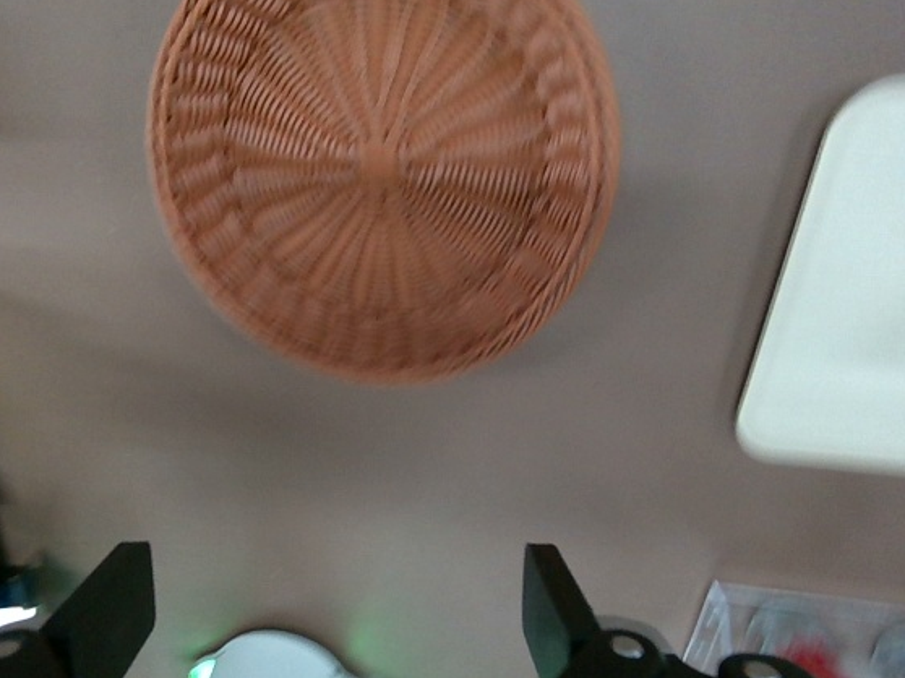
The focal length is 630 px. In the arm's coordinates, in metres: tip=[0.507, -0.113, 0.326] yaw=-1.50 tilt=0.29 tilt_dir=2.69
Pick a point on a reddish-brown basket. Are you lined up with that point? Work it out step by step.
Reddish-brown basket: at (383, 140)
Spot straight below the gripper: (434, 247)
Offset right in the image ≈ -0.036 m
Offset up in the image ≈ 0.073 m
Image right, in the arm's axes = (cos(yaw), sin(yaw)) = (cos(-1.50), sin(-1.50)) = (0.071, -0.997)
Image up, in the arm's axes = (-sin(yaw), cos(yaw)) = (0.997, 0.071)
Move = offset right × image right + offset up × image up = -0.036 × (0.071, -0.997) + 0.073 × (0.997, 0.071) = (0.070, 0.041) m
Target = tip + move = (0.507, -0.113) + (0.070, 0.041) = (0.577, -0.072) m
Length of the move = √(0.070² + 0.041²) = 0.081 m
Lined up (within 0.02 m)? 0.081 ≥ 0.02, so no
